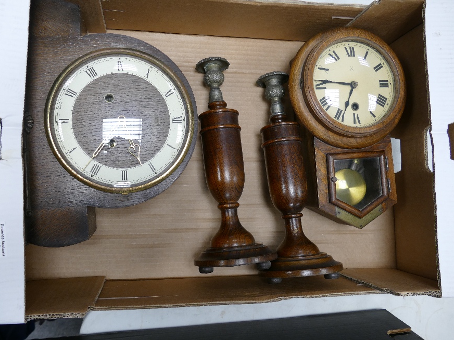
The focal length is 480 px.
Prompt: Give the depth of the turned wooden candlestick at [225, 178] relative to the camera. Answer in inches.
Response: roughly 24.3 in

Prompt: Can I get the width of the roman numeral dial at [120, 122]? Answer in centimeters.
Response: roughly 17.6 cm

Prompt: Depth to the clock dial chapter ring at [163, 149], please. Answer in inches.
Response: roughly 23.3 in

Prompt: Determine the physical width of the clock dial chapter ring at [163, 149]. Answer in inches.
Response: roughly 7.2 in

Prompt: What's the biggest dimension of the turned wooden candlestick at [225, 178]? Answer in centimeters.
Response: roughly 27.5 cm

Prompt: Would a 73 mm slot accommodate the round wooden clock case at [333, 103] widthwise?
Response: no

